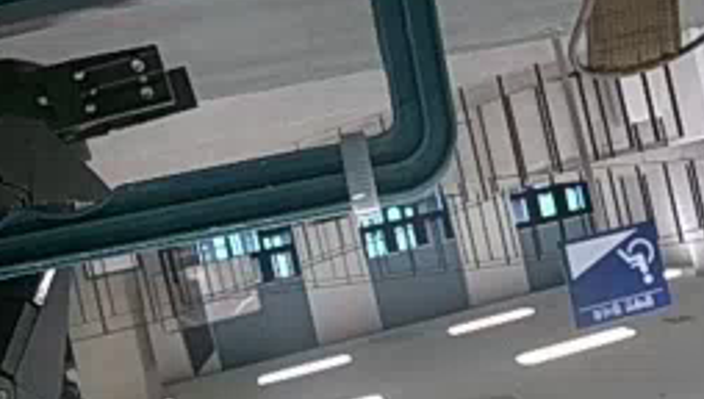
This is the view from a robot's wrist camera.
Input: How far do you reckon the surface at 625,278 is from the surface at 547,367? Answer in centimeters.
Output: approximately 176.1 cm
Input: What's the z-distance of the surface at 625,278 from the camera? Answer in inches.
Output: approximately 152.9 in
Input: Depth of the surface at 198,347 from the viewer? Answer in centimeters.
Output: approximately 823.3 cm
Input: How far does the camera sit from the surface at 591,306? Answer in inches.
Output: approximately 149.5 in
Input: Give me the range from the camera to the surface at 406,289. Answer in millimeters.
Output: approximately 8653 mm
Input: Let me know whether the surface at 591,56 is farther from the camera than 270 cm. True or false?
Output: false
